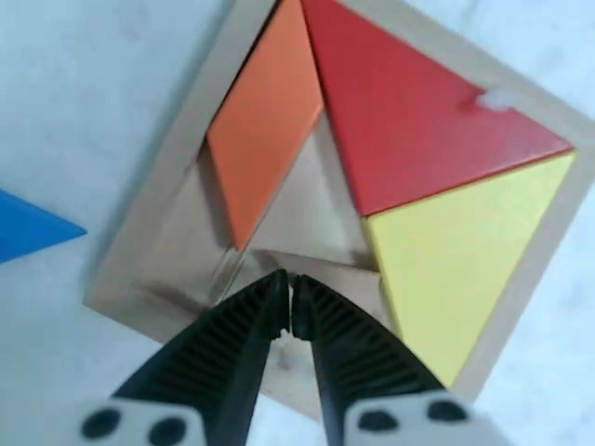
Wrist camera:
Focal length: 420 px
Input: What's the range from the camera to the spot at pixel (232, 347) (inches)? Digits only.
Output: 3.7
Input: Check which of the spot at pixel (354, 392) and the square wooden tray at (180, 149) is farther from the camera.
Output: square wooden tray at (180, 149)
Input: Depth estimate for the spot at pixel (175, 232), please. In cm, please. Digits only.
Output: 12.3
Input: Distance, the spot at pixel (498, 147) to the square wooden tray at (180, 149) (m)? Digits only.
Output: 0.091
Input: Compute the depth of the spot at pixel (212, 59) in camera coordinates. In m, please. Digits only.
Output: 0.113
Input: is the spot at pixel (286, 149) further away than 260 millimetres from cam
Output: No
